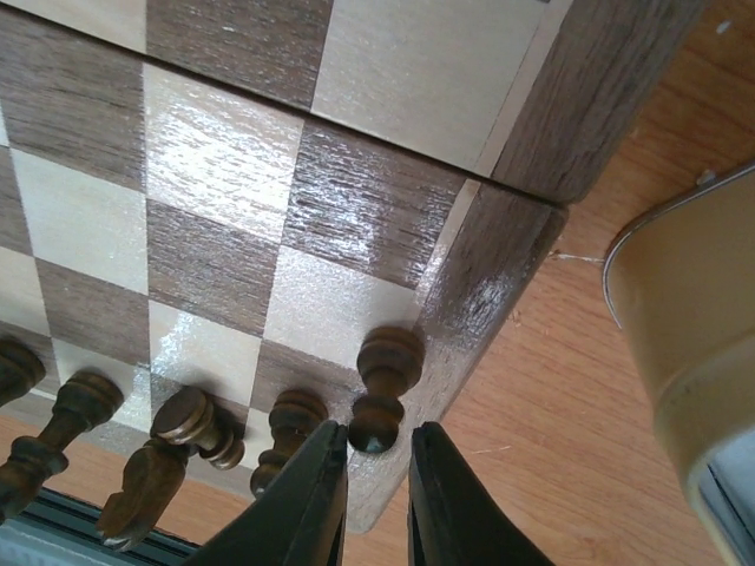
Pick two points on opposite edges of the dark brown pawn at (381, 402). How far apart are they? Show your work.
Actual size ≈ 2.8 cm
Edge pixels: (371, 453), (396, 328)
Apparent size = √((396 - 371)² + (453 - 328)²) = 127 px
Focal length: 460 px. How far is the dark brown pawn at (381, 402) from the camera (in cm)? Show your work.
Distance = focal length · actual size / apparent size = 460 · 2.8 / 127 = 10.1 cm
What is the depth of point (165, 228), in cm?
10.3
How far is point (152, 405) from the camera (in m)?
0.144
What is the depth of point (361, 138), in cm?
8.3
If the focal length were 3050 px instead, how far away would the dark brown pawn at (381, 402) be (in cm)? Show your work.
Distance = focal length · actual size / apparent size = 3050 · 2.8 / 127 = 67.2 cm
